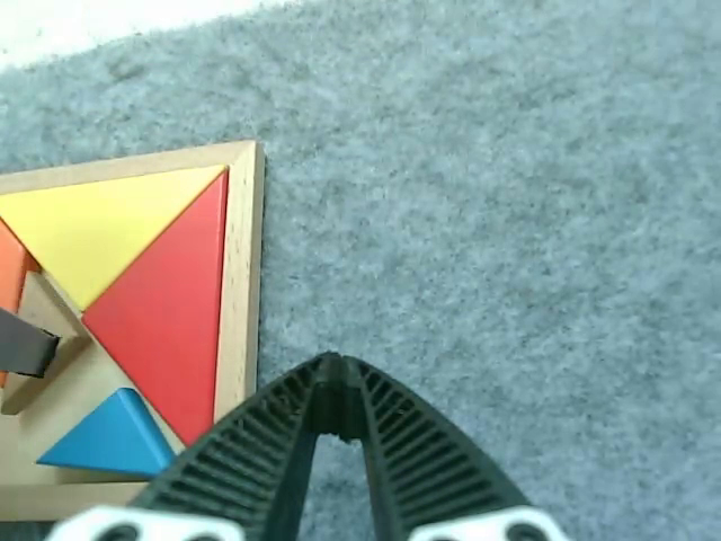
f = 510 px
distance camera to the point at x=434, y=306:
15.7 cm.
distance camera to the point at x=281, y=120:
18.9 cm.
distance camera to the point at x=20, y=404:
17.0 cm.
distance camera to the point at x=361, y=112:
18.4 cm.
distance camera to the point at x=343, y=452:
14.9 cm.
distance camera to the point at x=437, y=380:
15.0 cm.
